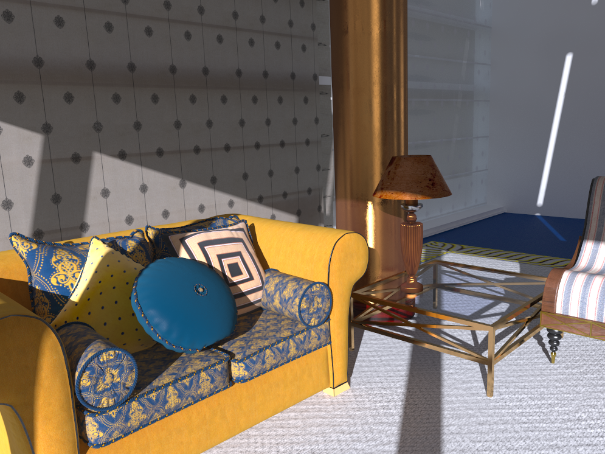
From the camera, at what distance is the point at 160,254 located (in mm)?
2649

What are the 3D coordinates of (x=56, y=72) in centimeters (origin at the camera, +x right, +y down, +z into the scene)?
(-165, -104, 367)

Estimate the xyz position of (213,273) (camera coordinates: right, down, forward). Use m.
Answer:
(-0.39, 0.20, 2.37)

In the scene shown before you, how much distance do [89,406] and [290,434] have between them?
935mm

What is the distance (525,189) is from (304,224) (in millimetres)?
5696

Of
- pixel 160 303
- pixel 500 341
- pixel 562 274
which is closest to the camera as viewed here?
pixel 160 303

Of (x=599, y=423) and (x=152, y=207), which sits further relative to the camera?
(x=152, y=207)

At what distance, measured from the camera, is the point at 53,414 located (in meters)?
1.73

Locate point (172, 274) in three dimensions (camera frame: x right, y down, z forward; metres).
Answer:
(-0.53, 0.19, 2.21)

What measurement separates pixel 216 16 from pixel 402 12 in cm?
183

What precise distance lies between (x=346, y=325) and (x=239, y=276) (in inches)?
23.5

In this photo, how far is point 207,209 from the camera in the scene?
465 centimetres

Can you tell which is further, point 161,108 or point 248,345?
point 161,108

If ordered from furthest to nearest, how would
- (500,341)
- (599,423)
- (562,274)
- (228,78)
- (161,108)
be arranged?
(228,78)
(161,108)
(500,341)
(562,274)
(599,423)

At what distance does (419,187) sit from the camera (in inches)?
113

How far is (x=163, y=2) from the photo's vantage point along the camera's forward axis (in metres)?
4.18

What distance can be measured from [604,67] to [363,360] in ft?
18.6

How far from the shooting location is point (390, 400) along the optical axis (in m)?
2.63

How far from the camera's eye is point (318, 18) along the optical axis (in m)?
5.48

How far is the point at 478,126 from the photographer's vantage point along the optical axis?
760 cm

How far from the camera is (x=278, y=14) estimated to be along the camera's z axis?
16.4 ft

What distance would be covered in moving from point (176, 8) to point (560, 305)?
11.4 feet

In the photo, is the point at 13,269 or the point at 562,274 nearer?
the point at 13,269
